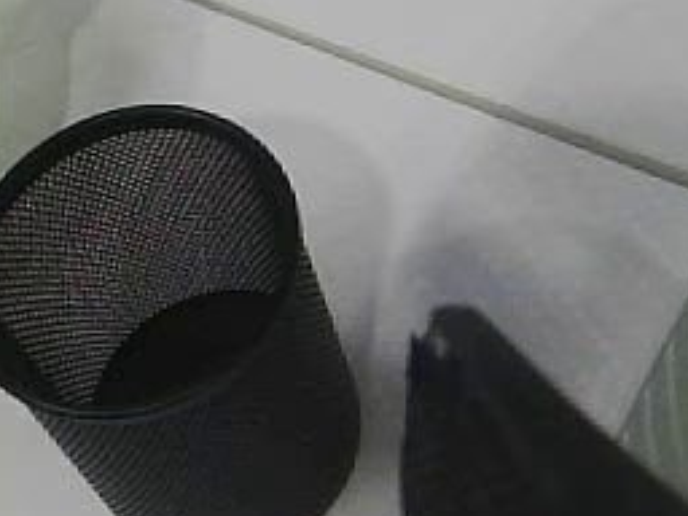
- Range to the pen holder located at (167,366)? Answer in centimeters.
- 40.1cm
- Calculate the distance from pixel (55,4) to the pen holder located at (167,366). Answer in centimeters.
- 17.1cm
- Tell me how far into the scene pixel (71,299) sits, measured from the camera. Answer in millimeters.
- 367mm
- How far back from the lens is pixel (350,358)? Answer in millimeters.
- 402mm
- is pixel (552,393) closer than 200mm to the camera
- yes
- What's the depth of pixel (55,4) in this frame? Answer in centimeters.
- 49.6cm
